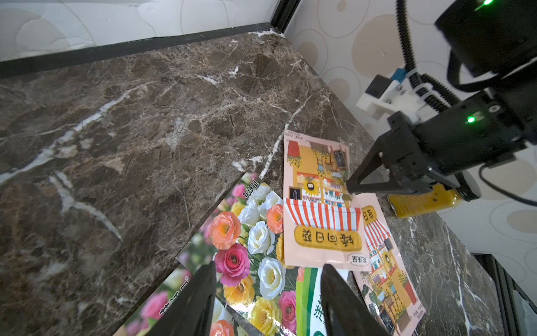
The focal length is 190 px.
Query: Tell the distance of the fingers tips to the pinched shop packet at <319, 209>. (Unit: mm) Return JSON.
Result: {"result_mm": 173}
